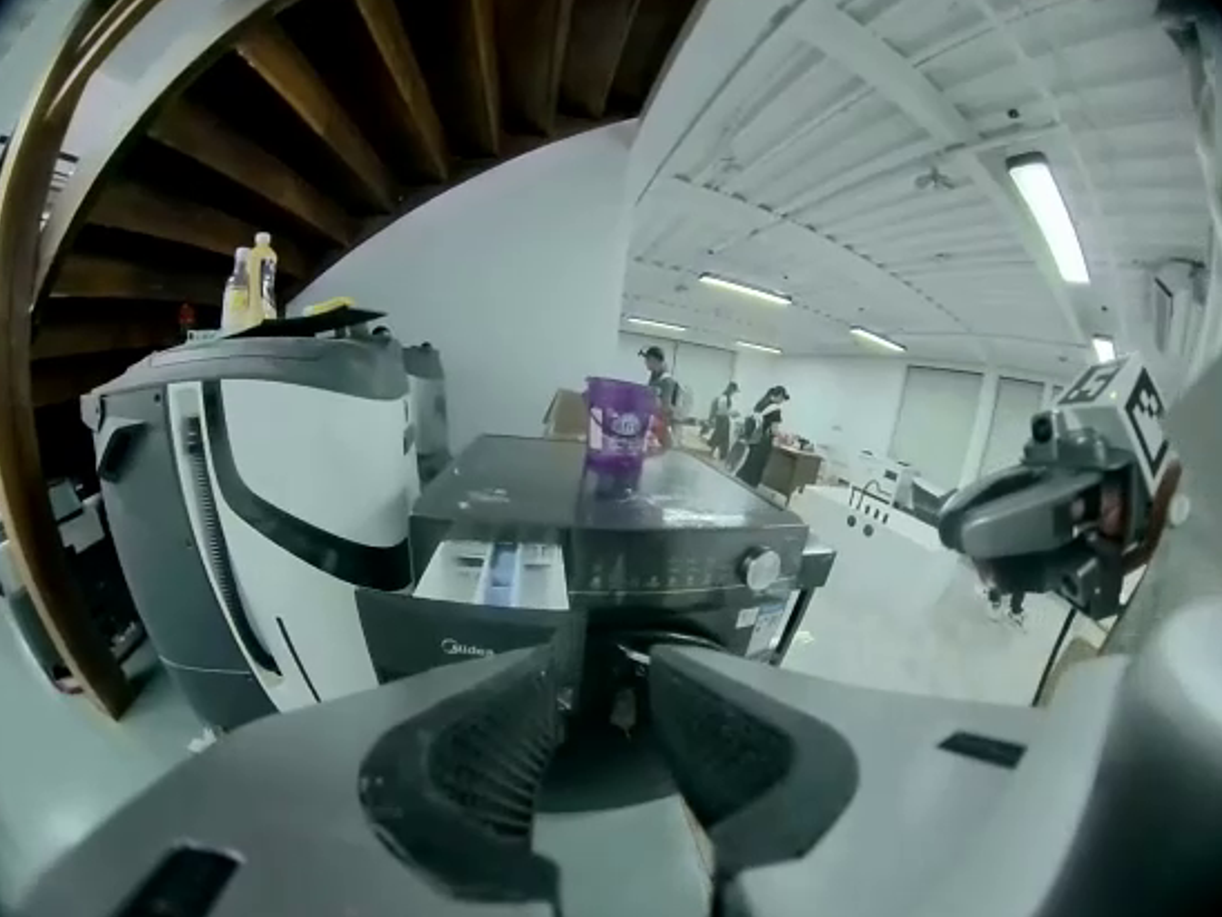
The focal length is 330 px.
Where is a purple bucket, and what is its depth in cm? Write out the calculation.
Pixel: (621, 409)
Endpoints: (589, 425), (650, 425)
Apparent span = 650 - 589 = 61 px
Physical span ≈ 13.1 cm
Depth = focal length · physical span / apparent span = 330 · 13.1 / 61 = 70.9 cm
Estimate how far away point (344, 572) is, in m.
0.520
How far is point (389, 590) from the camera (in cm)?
60.0
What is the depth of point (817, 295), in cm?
361.7
